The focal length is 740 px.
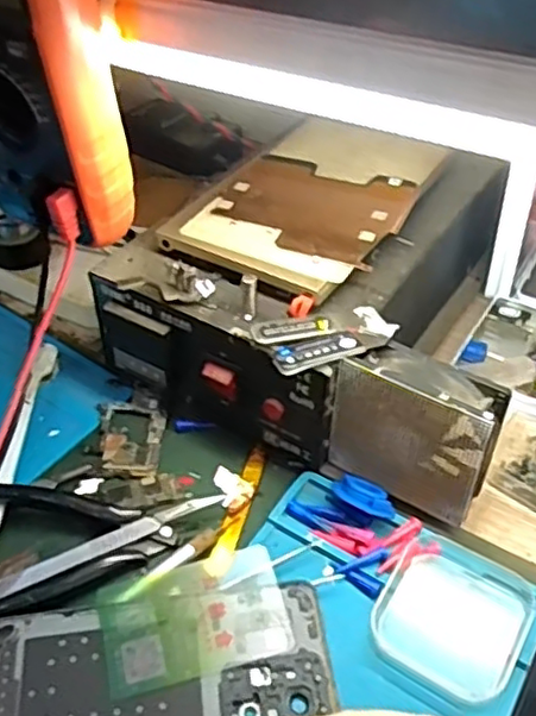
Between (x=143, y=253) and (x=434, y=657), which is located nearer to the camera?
(x=434, y=657)

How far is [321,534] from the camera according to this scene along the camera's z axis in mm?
395

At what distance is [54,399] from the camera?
474 millimetres

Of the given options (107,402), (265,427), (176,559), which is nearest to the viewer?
(176,559)

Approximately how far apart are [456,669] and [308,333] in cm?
17.2

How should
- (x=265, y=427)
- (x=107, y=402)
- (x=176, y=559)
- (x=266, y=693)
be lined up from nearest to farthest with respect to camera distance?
(x=266, y=693) < (x=176, y=559) < (x=265, y=427) < (x=107, y=402)

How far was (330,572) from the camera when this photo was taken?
382mm

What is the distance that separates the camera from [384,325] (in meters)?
0.391

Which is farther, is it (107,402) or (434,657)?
(107,402)

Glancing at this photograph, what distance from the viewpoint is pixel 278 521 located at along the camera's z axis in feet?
1.323

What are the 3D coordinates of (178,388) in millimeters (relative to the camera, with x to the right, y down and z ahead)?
(-54, 18, 445)

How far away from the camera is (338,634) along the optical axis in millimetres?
354

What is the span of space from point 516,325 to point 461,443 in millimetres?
191

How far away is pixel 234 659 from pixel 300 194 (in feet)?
0.883

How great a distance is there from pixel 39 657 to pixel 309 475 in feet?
0.546

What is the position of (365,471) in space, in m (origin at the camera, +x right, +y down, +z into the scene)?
(0.054, 0.062, 0.413)

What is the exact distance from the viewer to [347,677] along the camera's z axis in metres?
0.341

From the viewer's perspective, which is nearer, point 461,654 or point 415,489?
point 461,654

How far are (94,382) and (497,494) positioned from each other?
0.854ft

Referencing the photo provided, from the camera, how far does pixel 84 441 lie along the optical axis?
454 mm

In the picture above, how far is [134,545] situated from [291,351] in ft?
0.438

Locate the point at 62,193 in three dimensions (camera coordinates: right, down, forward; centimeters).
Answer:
(-9.7, -7.8, 34.1)

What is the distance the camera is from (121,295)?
1.403ft
